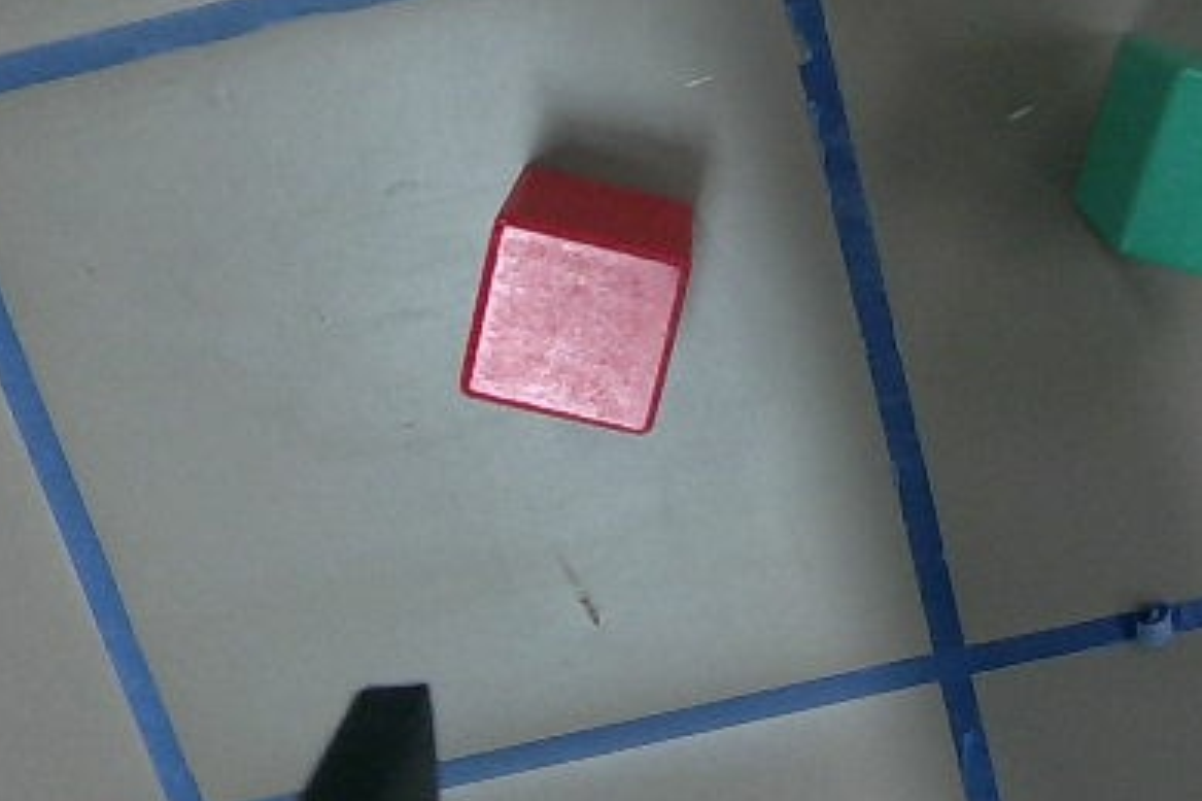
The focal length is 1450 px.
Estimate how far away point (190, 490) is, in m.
0.417
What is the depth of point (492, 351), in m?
0.355
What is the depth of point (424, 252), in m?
0.398
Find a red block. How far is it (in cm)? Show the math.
Pixel: (588, 267)
Edges: (554, 412), (606, 186)
Span in pixels = sqrt((606 - 554)**2 + (412 - 186)**2) = 232 px
True span ~ 6.1 cm
Depth = focal length * true span / span in pixels = 1450 * 6.1 / 232 = 38.1 cm
